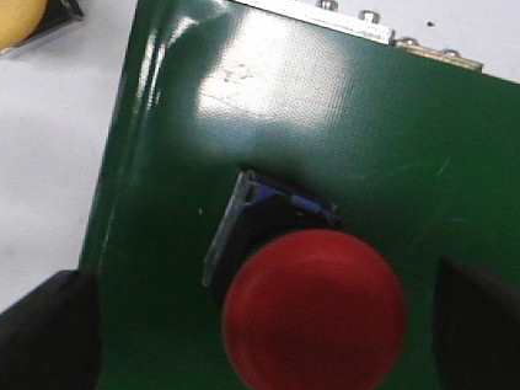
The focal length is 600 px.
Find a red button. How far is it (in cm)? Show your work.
Position in the image: (316, 313)
Edges: (223, 321), (405, 321)
Size in the image = 405 - 223 = 182 px
Physical size ≈ 4.0 cm
Depth = focal length × physical size / size in the image = 600 × 4.0 / 182 = 13.2 cm
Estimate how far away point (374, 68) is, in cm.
19.2
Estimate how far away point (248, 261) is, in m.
0.134
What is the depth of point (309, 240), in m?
0.133
